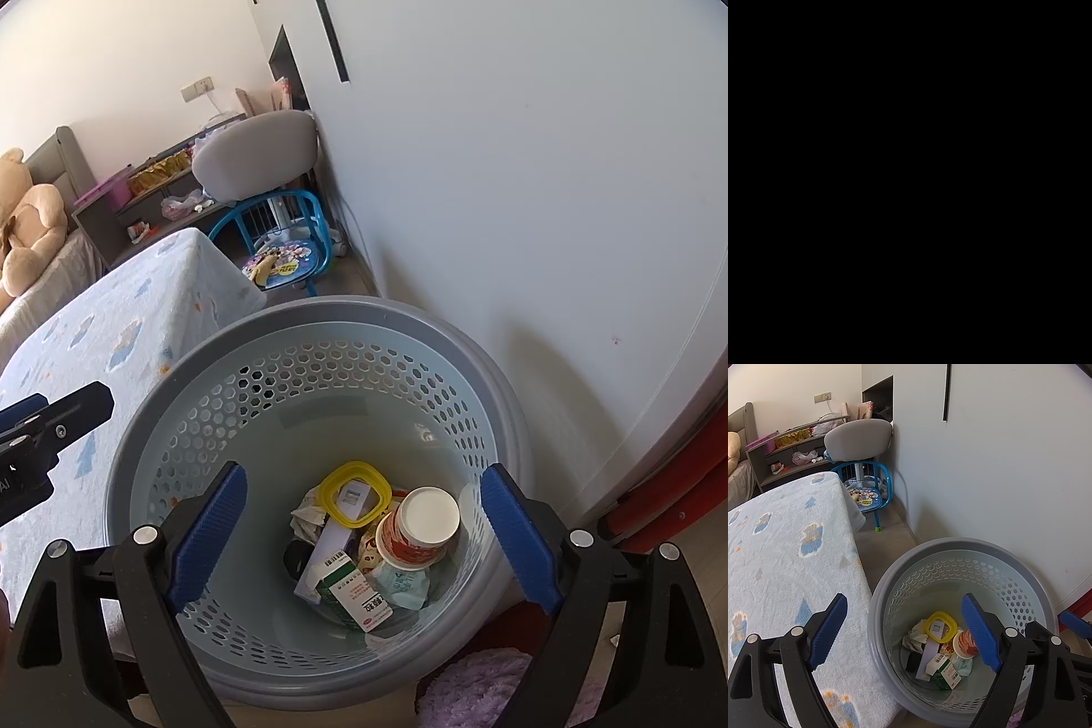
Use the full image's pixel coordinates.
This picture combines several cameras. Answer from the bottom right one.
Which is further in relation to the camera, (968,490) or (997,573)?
(968,490)

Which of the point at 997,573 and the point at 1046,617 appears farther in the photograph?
the point at 997,573

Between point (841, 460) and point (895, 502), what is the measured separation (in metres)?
0.43

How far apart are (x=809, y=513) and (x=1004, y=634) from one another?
403mm

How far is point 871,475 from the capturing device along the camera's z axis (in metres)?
1.08

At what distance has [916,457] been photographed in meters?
0.65

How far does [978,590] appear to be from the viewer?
1.020 feet

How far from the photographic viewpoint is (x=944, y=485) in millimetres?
530

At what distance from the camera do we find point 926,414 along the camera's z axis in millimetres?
471

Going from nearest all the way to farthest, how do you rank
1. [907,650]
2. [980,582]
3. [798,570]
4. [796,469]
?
[798,570], [980,582], [907,650], [796,469]

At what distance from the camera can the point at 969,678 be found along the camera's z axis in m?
0.29

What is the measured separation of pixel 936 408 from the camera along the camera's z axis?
0.41 meters

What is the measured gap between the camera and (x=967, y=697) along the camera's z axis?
23.6cm

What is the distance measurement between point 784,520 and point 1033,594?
0.52 metres

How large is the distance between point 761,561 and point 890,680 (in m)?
0.31

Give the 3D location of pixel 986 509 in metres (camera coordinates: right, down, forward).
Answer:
(0.188, -0.091, 0.387)

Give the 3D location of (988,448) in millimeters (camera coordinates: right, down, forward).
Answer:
(176, -222, 314)
